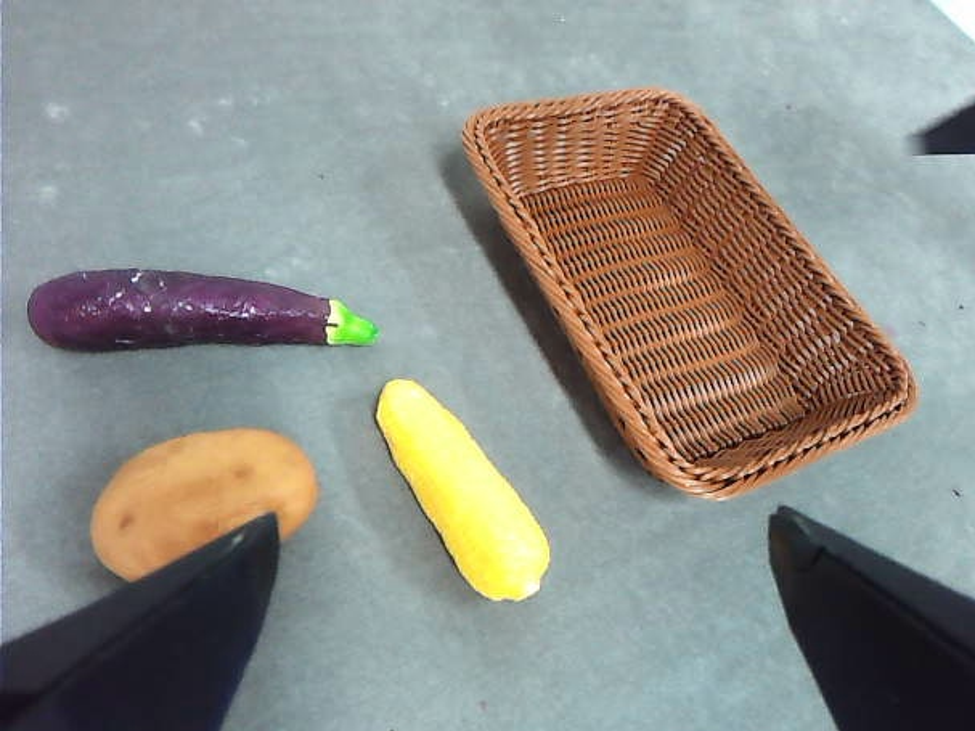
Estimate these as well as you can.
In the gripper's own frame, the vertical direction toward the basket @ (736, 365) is down.
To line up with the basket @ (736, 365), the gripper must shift right.
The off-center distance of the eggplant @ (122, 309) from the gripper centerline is 202 millimeters left.
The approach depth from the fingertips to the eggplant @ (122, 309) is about 244 millimeters.
